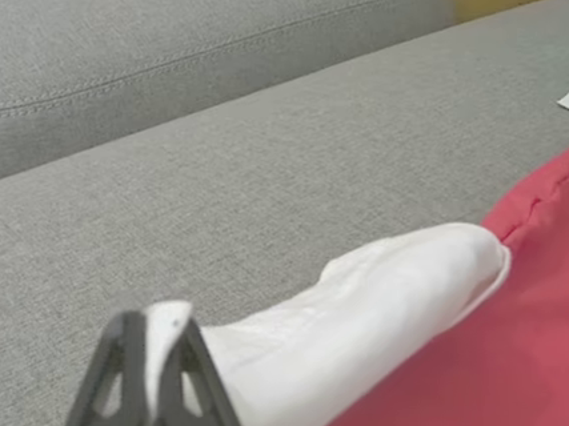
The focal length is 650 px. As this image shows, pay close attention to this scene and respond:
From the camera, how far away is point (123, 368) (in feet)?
0.286

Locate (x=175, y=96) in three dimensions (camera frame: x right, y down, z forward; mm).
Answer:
(-82, -86, 490)

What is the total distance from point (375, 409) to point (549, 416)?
0.051 m

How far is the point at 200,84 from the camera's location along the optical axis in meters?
0.504

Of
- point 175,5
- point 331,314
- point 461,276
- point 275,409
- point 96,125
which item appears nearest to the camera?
point 275,409

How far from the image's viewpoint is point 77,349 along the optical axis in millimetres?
205

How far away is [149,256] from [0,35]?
29.3 cm

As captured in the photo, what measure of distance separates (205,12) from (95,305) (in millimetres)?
359

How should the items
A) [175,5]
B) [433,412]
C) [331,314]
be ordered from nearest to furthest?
1. [331,314]
2. [433,412]
3. [175,5]

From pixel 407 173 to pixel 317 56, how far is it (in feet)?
0.962

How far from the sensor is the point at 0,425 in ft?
0.582

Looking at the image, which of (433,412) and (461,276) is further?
(433,412)

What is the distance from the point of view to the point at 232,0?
54.5 centimetres

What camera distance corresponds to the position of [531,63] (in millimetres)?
427

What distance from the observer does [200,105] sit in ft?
1.652

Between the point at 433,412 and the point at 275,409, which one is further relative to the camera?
the point at 433,412

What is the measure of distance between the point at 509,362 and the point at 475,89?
8.21 inches

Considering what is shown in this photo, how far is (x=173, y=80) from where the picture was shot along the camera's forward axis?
49.0 cm

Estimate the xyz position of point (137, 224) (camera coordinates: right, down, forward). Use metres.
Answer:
(-0.060, 0.004, 0.266)

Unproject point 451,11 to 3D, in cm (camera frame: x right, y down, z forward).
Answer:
(16.1, -20.0, 72.0)

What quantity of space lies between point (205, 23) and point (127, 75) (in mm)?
87

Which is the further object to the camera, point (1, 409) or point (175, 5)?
point (175, 5)

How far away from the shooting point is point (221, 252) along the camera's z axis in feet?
0.829
